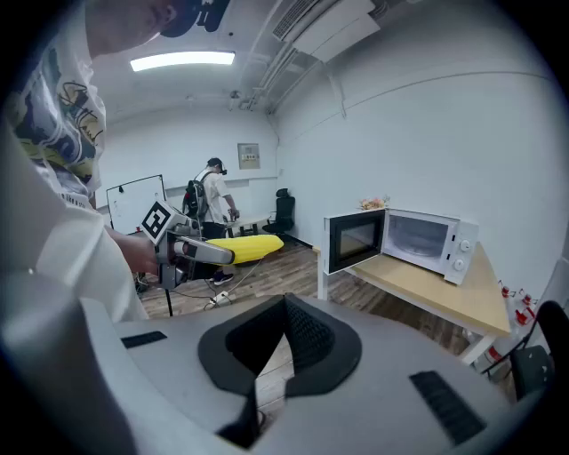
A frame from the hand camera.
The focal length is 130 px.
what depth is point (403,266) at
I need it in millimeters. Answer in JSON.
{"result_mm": 494}
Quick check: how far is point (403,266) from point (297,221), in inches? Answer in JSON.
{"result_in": 83.2}
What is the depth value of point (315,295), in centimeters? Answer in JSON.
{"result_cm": 135.8}
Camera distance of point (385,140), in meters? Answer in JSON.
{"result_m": 0.994}
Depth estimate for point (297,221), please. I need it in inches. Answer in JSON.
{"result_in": 100.9}
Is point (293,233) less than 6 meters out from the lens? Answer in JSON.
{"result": true}
